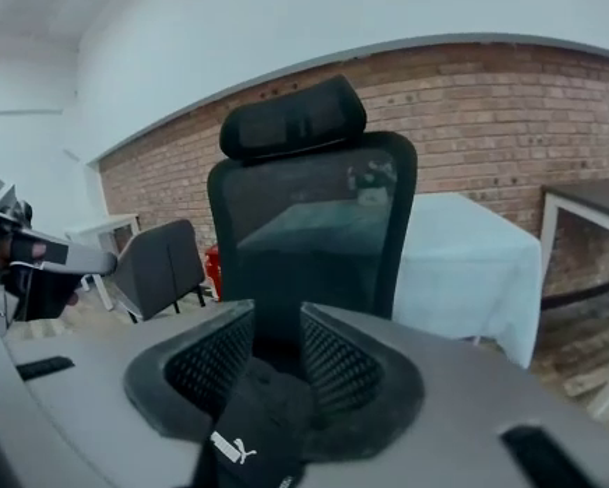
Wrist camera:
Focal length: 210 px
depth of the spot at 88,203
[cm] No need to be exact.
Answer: 163
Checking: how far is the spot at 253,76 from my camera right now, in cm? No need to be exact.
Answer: 77
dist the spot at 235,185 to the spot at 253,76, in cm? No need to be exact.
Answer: 68
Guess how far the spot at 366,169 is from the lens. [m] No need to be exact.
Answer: 0.40
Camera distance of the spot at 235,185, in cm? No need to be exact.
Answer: 51
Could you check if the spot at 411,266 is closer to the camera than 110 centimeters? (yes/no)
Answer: yes
